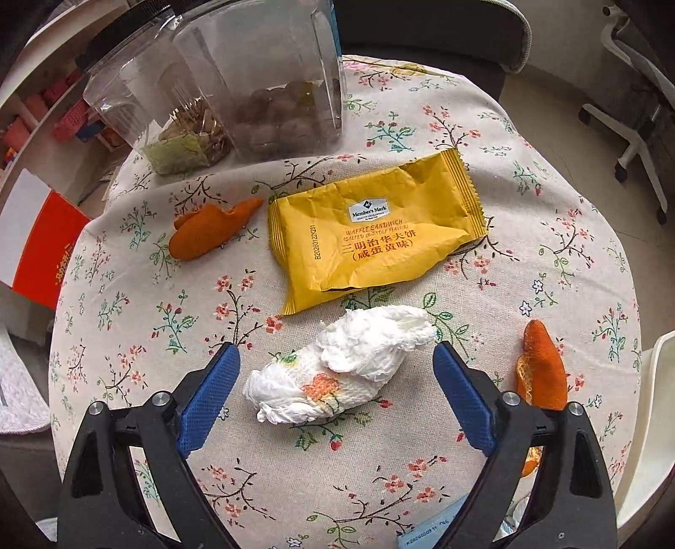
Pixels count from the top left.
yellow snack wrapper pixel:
(375, 236)
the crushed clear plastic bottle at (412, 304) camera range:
not visible
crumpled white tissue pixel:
(341, 362)
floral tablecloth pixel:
(126, 320)
